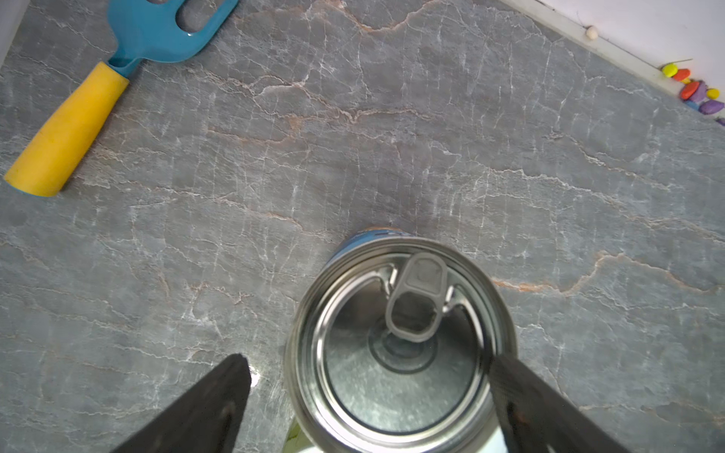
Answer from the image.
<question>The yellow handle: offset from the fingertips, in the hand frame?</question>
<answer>21 cm to the left, 5 cm up, 12 cm forward</answer>
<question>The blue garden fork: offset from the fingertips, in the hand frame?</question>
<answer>16 cm to the left, 12 cm up, 16 cm forward</answer>
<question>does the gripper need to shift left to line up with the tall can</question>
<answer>no</answer>
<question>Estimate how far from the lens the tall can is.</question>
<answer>10 cm</answer>
